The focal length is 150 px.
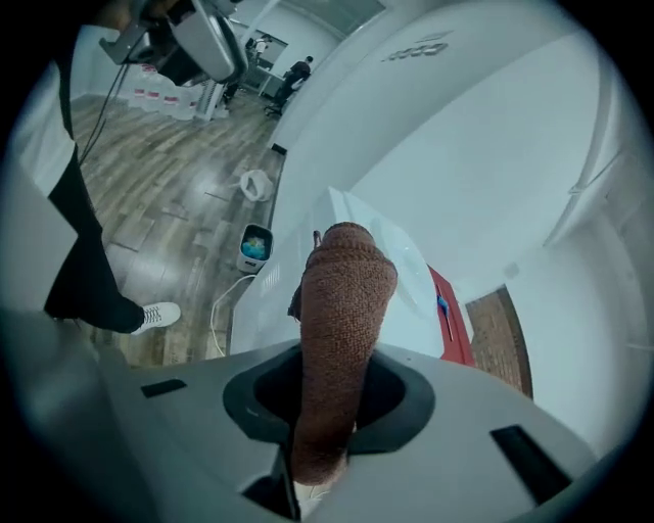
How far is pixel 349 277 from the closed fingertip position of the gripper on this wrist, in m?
0.06

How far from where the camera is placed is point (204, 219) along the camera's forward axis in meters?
0.83

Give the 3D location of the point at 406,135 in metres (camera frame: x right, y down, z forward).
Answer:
(0.183, -0.312, 0.287)

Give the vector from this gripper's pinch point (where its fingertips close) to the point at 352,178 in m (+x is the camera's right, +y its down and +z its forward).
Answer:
(0.070, -0.306, 0.313)

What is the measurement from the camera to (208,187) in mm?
934

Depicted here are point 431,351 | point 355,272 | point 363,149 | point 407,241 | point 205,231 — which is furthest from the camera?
point 205,231

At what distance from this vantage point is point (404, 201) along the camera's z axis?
1.513 ft

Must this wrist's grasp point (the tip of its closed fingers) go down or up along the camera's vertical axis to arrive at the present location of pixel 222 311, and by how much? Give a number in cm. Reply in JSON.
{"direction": "down", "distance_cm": 19.9}

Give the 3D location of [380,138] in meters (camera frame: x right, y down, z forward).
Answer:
(0.144, -0.361, 0.359)

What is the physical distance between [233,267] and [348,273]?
977 millimetres

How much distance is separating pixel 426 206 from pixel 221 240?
111.5cm

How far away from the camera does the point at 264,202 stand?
1.26 m

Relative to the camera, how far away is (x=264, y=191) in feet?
4.11

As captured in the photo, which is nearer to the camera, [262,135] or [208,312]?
[208,312]

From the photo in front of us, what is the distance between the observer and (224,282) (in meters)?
0.77

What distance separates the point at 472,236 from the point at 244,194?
165.3cm

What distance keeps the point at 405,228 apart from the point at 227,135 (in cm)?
218.8

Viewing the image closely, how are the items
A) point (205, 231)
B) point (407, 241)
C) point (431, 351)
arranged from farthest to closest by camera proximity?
point (205, 231)
point (407, 241)
point (431, 351)

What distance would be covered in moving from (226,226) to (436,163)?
1177 mm

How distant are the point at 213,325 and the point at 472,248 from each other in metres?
1.58

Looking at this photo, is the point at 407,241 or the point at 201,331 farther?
the point at 201,331

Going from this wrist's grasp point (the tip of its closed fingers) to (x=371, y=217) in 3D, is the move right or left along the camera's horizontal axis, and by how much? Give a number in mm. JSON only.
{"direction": "right", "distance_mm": 75}

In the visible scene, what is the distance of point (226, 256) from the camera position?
0.84 m

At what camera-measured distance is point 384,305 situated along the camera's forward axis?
0.255 ft

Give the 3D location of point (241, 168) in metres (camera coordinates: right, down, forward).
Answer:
(-0.877, -0.944, 1.252)

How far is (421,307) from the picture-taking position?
187 millimetres

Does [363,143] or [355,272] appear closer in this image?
[355,272]
